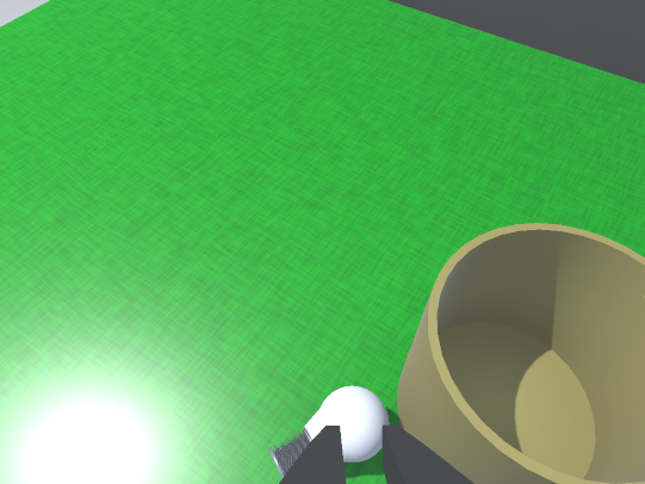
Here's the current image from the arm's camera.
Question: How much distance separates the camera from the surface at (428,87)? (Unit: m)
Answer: 0.348 meters.

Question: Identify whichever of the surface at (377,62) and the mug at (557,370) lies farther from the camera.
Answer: The surface at (377,62).

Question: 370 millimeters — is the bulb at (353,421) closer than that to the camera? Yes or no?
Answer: Yes.

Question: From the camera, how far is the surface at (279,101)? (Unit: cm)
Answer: 34.2 centimeters.

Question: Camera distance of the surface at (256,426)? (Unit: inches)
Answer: 8.3 inches.

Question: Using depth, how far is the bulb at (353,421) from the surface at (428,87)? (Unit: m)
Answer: 0.257 meters.

